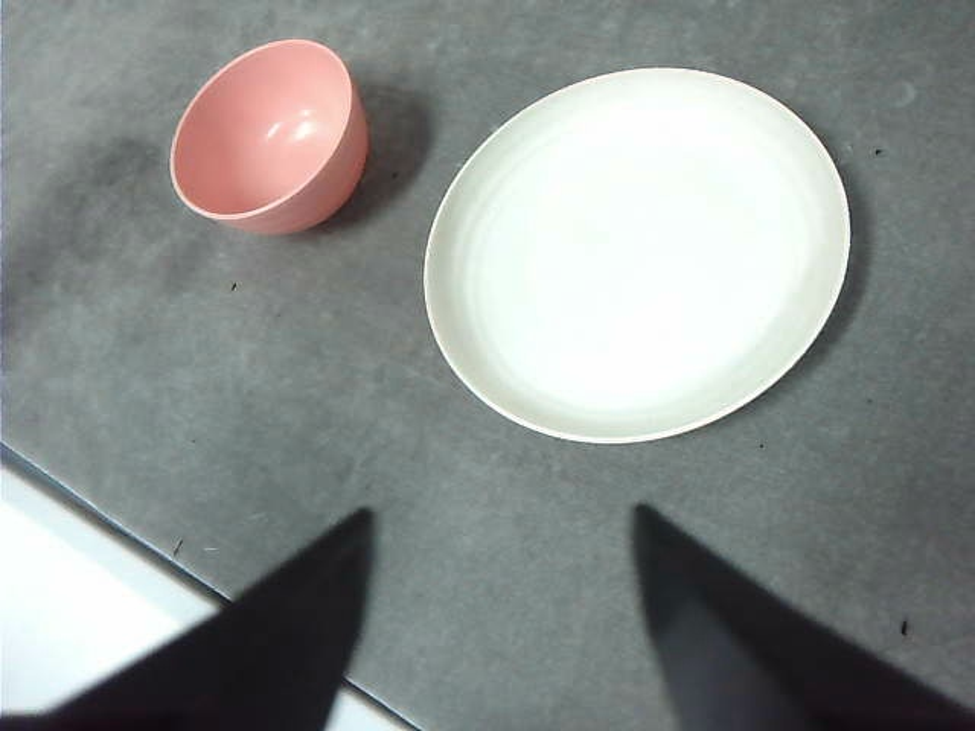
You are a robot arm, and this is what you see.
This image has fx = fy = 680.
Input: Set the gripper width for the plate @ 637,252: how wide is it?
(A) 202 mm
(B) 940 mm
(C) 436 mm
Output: (A) 202 mm
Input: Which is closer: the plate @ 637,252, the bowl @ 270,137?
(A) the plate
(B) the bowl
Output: (A) the plate
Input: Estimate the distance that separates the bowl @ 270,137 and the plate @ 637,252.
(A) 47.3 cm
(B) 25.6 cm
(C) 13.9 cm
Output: (B) 25.6 cm
